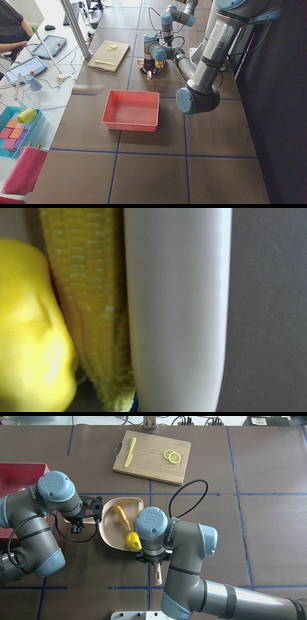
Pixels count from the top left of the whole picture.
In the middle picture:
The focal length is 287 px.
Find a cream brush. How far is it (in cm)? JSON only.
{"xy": [176, 315], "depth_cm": 9.8}
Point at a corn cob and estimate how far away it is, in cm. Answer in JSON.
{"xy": [89, 284], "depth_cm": 11.2}
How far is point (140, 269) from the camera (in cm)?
10.0
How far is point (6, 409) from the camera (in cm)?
11.6
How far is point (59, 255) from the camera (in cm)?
11.3
